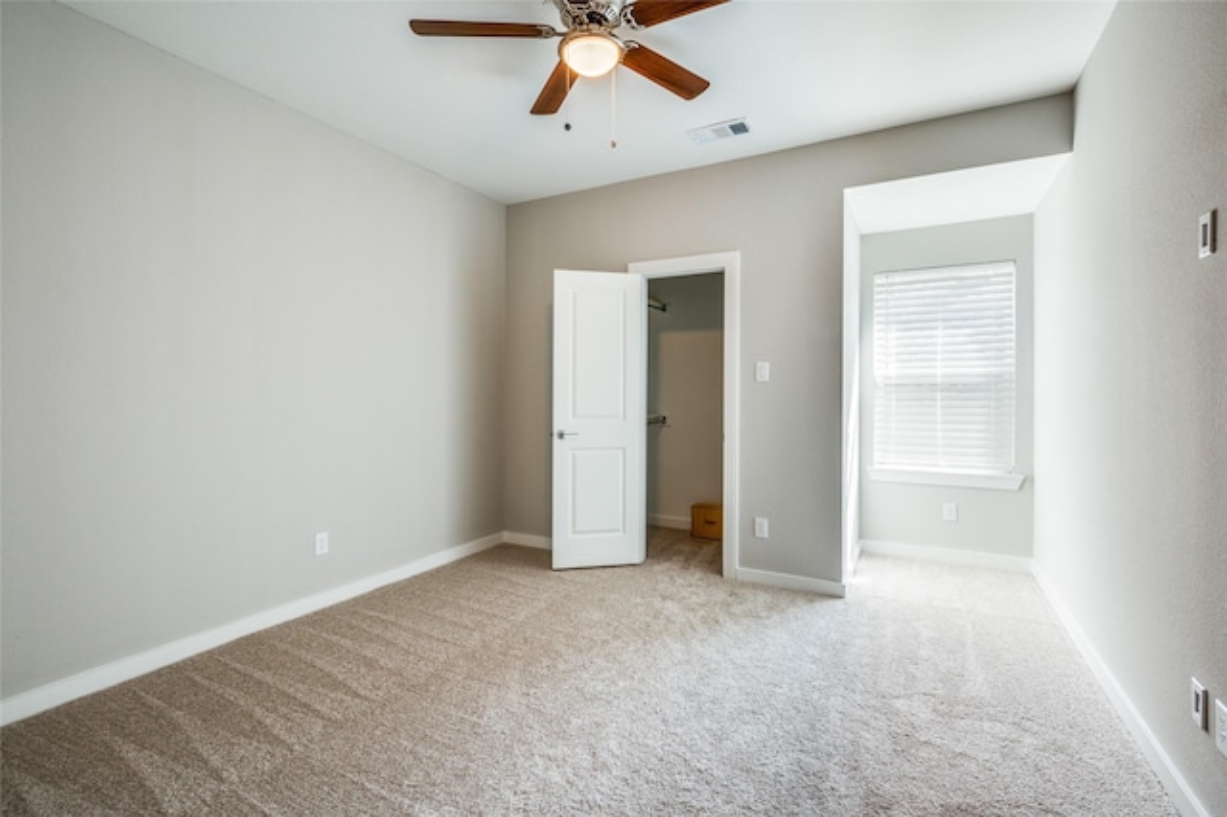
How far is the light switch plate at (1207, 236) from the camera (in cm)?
148.9
